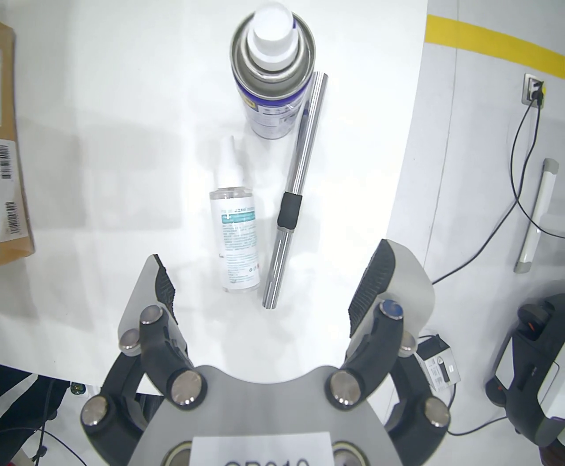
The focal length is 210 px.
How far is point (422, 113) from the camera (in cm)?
70.0
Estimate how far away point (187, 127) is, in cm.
20.2
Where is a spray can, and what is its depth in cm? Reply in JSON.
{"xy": [273, 75], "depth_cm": 10.7}
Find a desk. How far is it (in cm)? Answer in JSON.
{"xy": [111, 110], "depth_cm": 19.7}
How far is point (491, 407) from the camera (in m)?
1.009
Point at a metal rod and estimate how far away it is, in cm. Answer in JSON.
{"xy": [291, 199], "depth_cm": 20.1}
